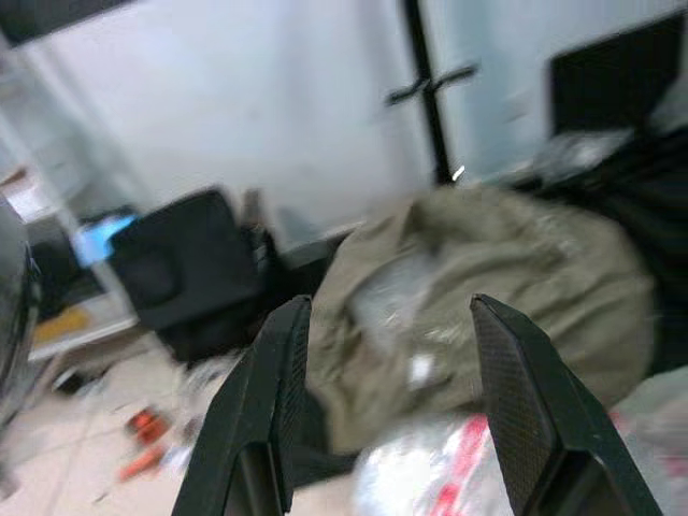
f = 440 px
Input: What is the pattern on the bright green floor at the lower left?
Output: The floor is pale, not bright green.
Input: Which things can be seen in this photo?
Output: Two dark gripper fingers, a large crumpled olive-brown fabric item, clear plastic with red markings, a black upright pole, a black chair-like object, a dark screen-like panel, and small orange items on a pale floor.
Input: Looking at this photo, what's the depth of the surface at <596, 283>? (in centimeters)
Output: 70.6 cm.
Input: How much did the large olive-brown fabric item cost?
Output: The photo can't show what the fabric item cost.
